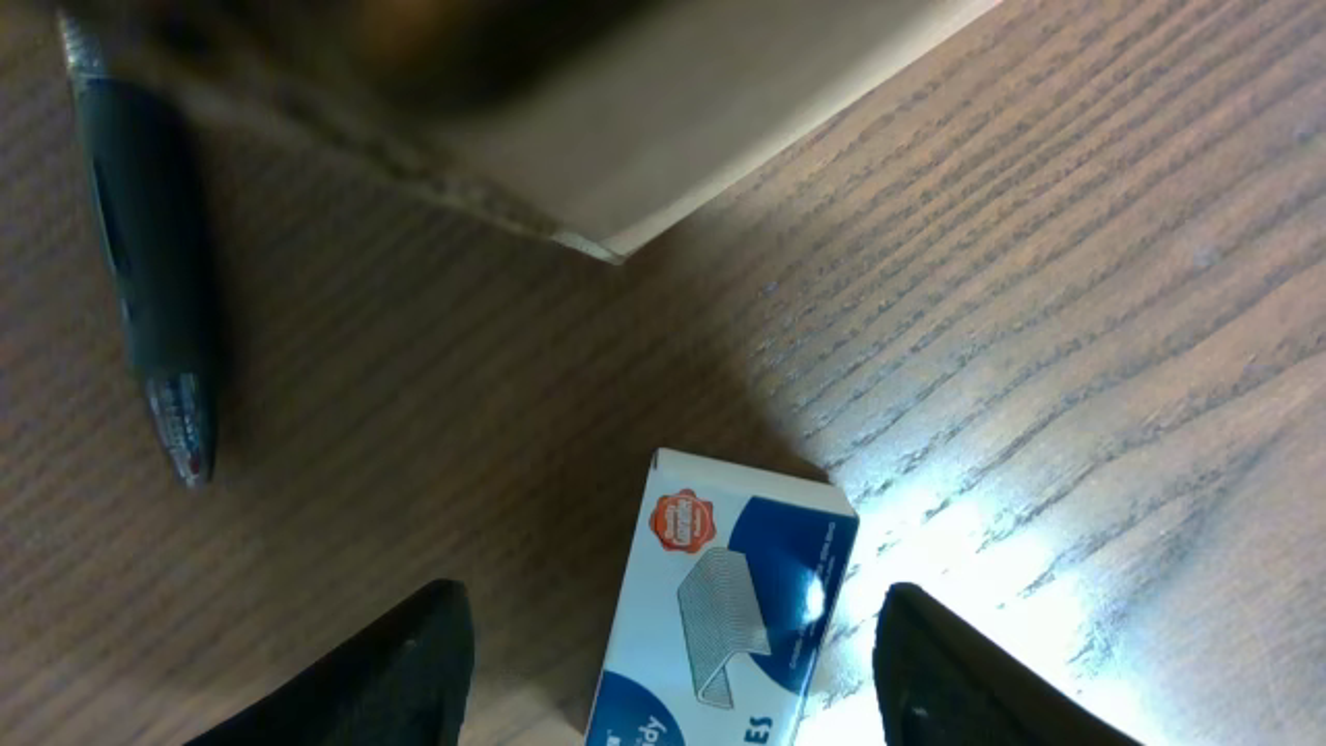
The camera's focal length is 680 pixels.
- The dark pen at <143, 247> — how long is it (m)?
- ~0.058 meters.
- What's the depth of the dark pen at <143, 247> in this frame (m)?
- ~0.093 meters.
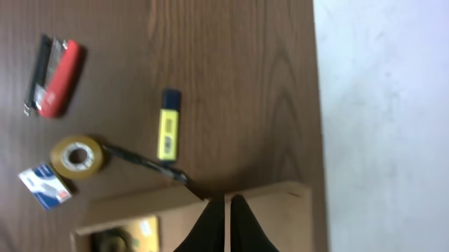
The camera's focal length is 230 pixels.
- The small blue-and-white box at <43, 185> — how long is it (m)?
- ~0.055 meters.
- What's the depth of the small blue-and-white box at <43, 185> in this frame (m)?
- ~0.278 meters.
